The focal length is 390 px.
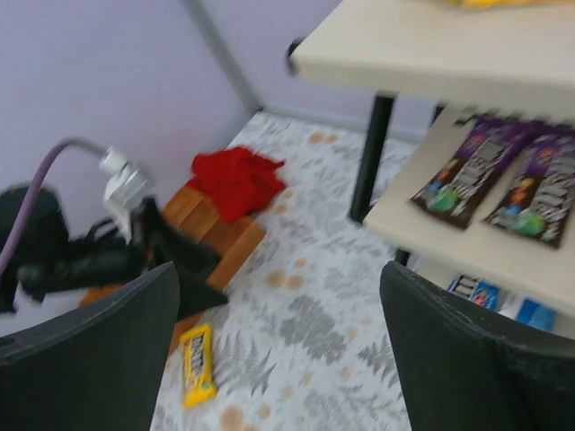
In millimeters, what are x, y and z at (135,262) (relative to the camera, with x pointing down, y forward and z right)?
(50, 406, -161)

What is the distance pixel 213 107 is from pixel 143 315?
3.108ft

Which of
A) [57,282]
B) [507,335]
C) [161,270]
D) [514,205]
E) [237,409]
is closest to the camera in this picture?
[507,335]

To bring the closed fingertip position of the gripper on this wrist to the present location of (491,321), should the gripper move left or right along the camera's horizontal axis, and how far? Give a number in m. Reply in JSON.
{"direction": "right", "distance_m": 0.048}

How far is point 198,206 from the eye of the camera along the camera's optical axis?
0.84 meters

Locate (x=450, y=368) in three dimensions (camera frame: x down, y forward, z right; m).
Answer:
(0.035, 0.088, 0.037)

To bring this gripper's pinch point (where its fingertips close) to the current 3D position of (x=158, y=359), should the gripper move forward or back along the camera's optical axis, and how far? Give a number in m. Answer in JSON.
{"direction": "back", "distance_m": 0.026}

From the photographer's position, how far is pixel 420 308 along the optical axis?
0.11 metres

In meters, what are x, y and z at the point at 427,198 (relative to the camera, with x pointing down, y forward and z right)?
(-0.016, 0.389, 0.139)

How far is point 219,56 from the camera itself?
0.95 meters

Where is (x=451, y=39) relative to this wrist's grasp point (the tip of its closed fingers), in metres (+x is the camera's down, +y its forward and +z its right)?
(-0.115, 0.061, 0.092)

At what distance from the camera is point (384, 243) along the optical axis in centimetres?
65.6

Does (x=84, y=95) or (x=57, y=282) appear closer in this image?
(x=57, y=282)

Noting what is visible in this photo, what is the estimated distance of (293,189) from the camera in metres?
0.82

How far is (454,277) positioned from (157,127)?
0.71 meters

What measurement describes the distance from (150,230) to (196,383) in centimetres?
30.3

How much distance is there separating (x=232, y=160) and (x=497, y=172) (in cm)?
56.3

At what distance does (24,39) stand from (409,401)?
83.7 cm

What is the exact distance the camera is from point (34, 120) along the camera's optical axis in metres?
0.72

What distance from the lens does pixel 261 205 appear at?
2.608ft

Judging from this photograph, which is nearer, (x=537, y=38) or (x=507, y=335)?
(x=507, y=335)

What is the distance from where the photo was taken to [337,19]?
27.2 cm

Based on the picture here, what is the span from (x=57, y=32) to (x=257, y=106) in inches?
19.48

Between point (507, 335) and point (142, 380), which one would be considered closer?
point (507, 335)

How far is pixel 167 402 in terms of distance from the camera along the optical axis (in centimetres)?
64.0

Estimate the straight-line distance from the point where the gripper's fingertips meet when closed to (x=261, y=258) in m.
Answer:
0.60

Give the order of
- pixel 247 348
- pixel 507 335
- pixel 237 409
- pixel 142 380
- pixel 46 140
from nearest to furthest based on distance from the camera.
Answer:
pixel 507 335, pixel 142 380, pixel 237 409, pixel 247 348, pixel 46 140
